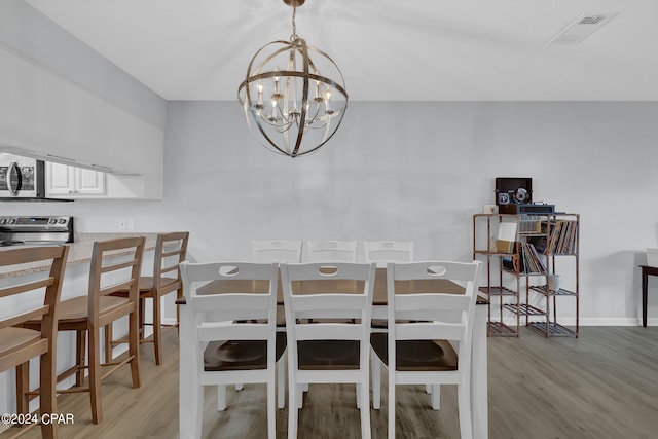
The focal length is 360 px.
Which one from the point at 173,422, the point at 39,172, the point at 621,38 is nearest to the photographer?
the point at 173,422

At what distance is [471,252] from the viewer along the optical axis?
399 cm

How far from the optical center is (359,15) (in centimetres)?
234

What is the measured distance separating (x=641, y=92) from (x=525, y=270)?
2199mm

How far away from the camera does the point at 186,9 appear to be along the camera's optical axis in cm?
229

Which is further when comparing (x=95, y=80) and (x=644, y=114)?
(x=644, y=114)

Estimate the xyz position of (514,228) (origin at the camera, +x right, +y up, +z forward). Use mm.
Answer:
(1828, -91, 3545)

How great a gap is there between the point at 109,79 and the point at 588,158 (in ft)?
15.9

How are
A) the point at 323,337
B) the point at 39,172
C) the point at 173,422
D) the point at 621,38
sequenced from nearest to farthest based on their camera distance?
the point at 323,337 → the point at 173,422 → the point at 621,38 → the point at 39,172

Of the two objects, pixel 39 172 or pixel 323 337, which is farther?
pixel 39 172

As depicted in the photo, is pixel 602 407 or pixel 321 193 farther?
pixel 321 193

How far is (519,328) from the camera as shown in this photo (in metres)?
3.75

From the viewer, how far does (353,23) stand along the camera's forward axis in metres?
2.43

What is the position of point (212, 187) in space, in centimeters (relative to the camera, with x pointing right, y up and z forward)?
(-130, 35, 400)

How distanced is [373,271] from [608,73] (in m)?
3.20

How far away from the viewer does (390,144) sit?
4004 millimetres

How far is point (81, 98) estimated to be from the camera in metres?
2.77

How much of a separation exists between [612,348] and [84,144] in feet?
15.9

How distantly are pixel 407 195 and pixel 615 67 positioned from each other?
211 cm

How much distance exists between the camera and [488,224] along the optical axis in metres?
3.83

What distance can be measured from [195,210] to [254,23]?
2207 mm

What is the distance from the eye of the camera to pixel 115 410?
2.18m

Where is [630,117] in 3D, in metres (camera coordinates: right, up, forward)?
(3.33, 1.12, 3.97)
